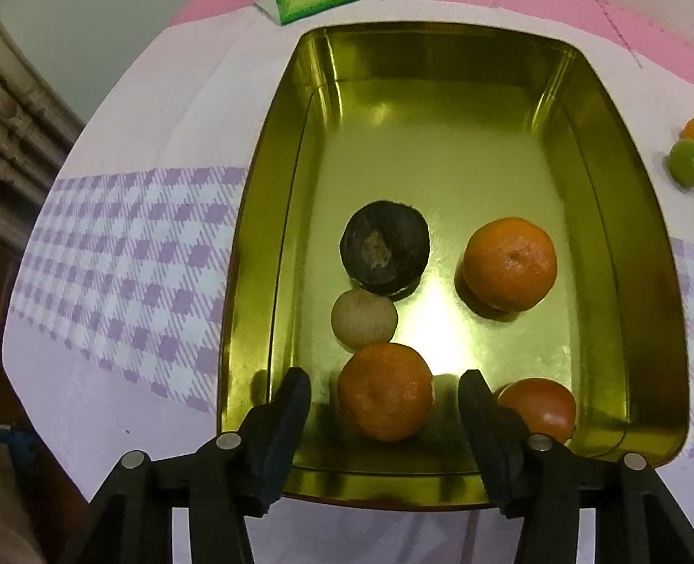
Tell me the distance between the camera and the orange seen at [385, 390]. No need to be exact.

11 cm

Please determine whether the surface at [609, 61] is closer to the camera than the gold tin seen at [630, 222]. True or false?

false

Let me check the distance from the orange seen at [385, 390] to the surface at [217, 246]. No need to be exact.

12 cm

From the camera, how far is the surface at [633, 152]? No need to be exact.

11 cm

How far away does the surface at [151, 371] sit from the point where this was shot? No need to be exact.

16 cm

Does the gap between the lens and the surface at [217, 246] exceed 40 cm? True or false?

false

